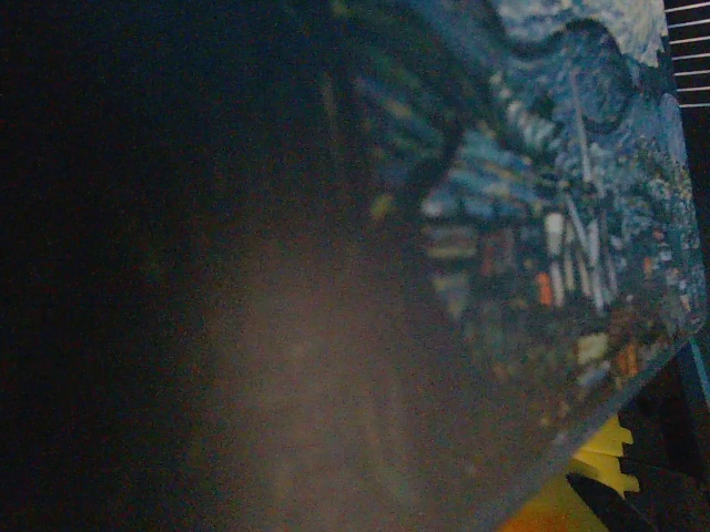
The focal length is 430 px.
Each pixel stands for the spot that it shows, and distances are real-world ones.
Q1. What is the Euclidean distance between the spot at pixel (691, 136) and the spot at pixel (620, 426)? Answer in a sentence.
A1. I get 55.8 cm.

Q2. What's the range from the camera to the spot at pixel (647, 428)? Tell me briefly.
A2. Roughly 11.1 cm.

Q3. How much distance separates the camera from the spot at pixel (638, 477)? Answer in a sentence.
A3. I'd estimate 10.3 cm.

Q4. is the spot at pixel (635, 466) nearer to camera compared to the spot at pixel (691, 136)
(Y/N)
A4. Y

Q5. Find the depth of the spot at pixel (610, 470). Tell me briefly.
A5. Around 10.2 cm.

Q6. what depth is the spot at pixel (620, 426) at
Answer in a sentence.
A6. I'd estimate 10.8 cm.

